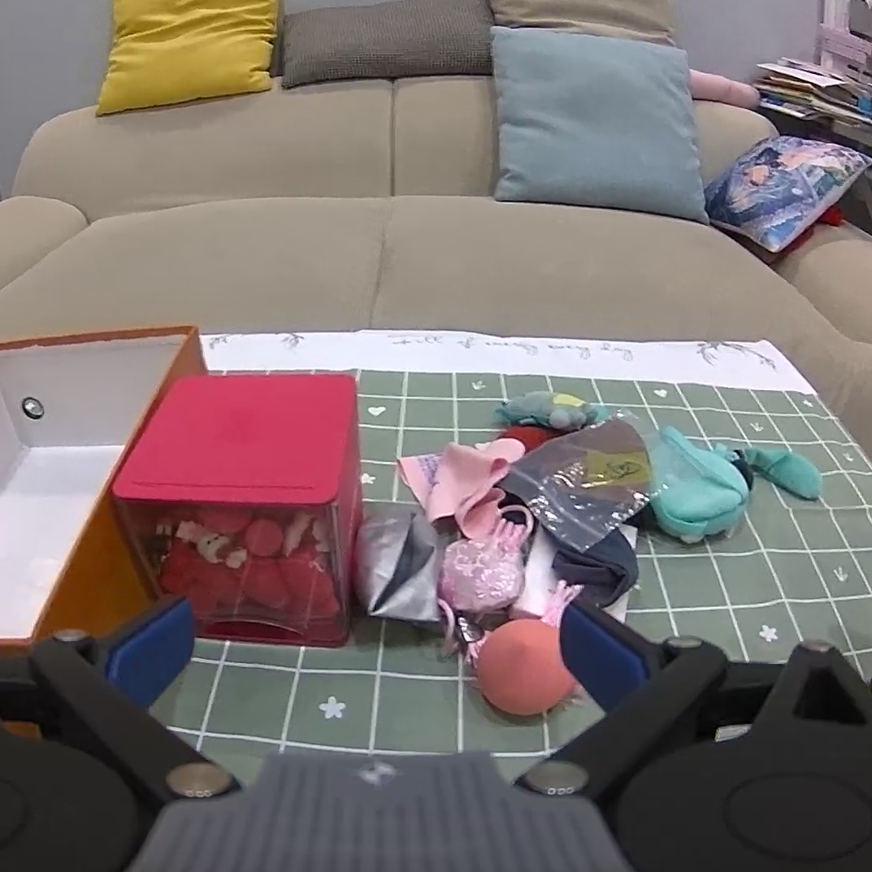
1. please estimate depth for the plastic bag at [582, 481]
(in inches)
16 in.
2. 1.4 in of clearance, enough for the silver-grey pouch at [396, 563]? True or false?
False.
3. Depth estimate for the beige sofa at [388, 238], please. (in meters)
0.93 m.
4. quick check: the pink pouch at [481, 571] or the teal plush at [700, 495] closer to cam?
The pink pouch.
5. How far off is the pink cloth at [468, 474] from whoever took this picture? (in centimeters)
44 cm.
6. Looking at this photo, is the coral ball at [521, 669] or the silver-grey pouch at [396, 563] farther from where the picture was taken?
The silver-grey pouch.
